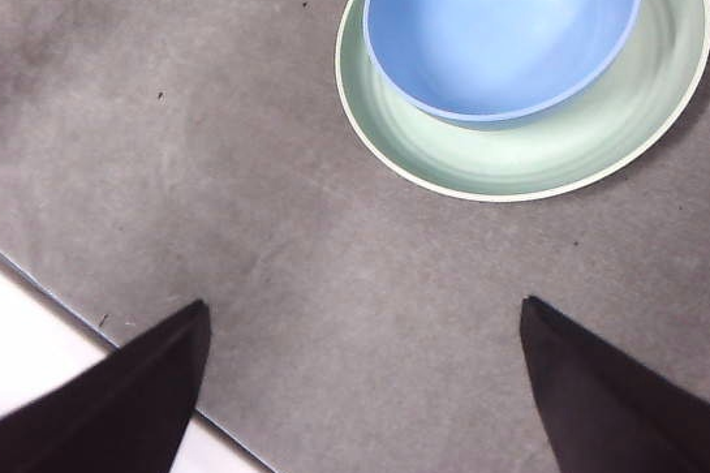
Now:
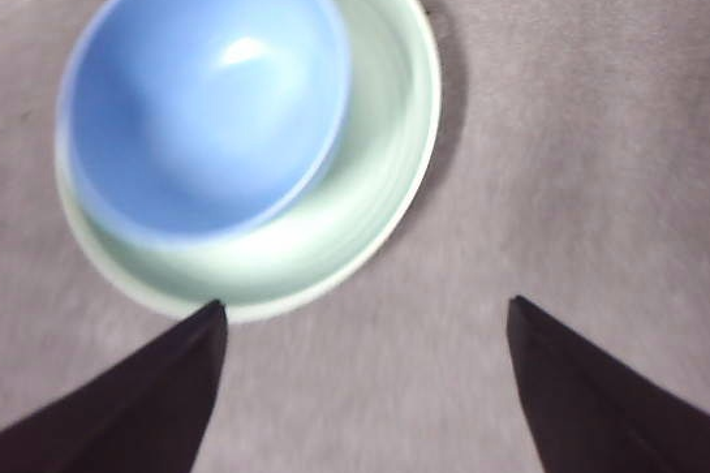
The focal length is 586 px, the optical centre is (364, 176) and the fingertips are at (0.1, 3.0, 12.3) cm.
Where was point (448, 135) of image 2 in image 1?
[694, 104]
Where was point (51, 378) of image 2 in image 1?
[277, 210]
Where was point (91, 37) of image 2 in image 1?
out of view
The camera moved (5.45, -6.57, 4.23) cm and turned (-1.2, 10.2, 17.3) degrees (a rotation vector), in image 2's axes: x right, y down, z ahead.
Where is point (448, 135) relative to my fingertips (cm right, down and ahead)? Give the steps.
Match in image 1: (694, 104)
Lens distortion: small
With the camera's turn undone = (694, 104) rotated by (1.2, -10.2, -17.3) degrees = (536, 24)
Disparity in y = 24 − 135 = -111 px
Pixels from centre = 24 − 176 = -152 px
Depth = (focal length × move down − pixels from centre × move ahead) / disparity = (586 × (-6.57) − (-152) × 4.23) / (-111) = (-3850.02 − (-642.96)) / (-111) = -3207.06 / (-111) = 28.9 cm
Right of the camera = (x − centre x) × depth / focal length = (448 − 364) × 28.9 / 586 = 4.1 cm
Down from the camera = (y − centre y) × depth / focal length = (135 − 176) × 28.9 / 586 = -2.0 cm
Offset = (right, down, depth) − fingertips = (4.1, -2.0, 28.9) − (0.1, 3.0, 12.3) = (4.0, -5.0, 16.6) cm
Between the fingers? no
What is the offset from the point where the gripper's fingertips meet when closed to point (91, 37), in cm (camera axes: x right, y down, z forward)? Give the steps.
Match in image 1: out of view, so can't triangulate
Estimated depth ≈ 28.6 cm
Right of the camera = (x − centre x) × depth / focal length = (91 − 364) × 28.6 / 586 = -13.3 cm
Down from the camera = (y − centre y) × depth / focal length = (37 − 176) × 28.6 / 586 = -6.8 cm
Offset = (right, down, depth) − fingertips = (-13.3, -6.8, 28.6) − (0.1, 3.0, 12.3) = (-13.4, -9.8, 16.3) cm
Between the fingers? no
